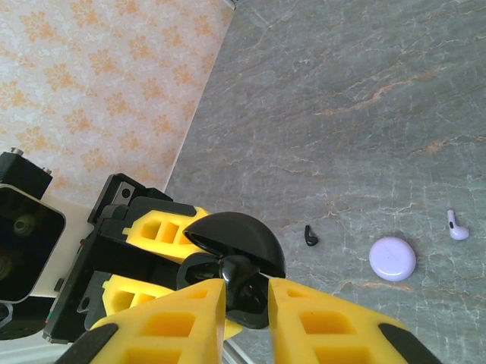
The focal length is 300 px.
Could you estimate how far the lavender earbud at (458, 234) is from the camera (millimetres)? approximately 304 mm
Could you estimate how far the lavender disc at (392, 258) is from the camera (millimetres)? approximately 331 mm
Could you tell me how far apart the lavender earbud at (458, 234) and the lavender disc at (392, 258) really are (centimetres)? approximately 6.9 cm
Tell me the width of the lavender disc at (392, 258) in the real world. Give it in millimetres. approximately 48 mm
